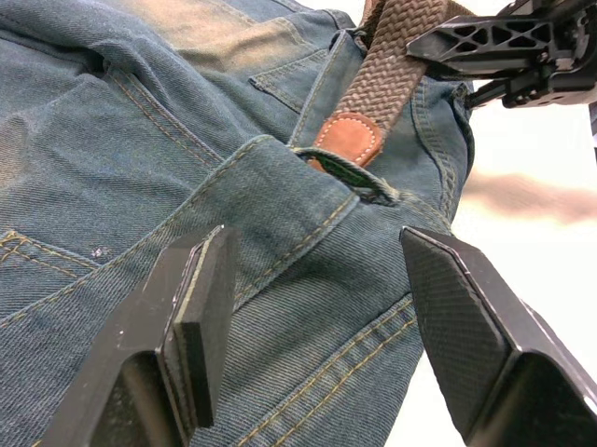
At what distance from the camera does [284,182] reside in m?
0.15

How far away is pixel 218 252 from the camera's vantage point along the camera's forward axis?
7.7 centimetres

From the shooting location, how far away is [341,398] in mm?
132

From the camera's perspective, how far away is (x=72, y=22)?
0.704 ft

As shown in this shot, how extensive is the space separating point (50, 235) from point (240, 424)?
0.11 meters

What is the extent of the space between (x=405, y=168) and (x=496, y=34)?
0.276ft

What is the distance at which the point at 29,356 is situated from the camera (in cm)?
11.9

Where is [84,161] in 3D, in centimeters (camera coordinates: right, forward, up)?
(-10.4, 17.9, 3.1)

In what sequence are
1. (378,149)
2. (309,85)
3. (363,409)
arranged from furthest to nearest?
(309,85), (378,149), (363,409)

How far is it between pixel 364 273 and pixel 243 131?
0.386 feet

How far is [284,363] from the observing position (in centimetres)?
13.4

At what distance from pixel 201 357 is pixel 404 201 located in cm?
14.0

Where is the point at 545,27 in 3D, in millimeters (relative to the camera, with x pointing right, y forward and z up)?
(130, 187, 102)

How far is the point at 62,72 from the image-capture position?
213 millimetres

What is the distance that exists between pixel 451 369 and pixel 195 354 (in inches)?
1.95

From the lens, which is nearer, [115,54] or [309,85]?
[115,54]

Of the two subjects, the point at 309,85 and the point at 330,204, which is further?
the point at 309,85

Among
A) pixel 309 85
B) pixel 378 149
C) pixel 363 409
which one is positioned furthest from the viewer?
pixel 309 85

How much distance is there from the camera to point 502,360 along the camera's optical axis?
58 mm

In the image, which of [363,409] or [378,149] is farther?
[378,149]

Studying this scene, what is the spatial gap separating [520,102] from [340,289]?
6.88 inches

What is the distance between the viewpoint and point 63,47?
22.1cm

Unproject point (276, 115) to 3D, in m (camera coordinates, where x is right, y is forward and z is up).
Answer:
(-0.013, 0.239, 0.071)
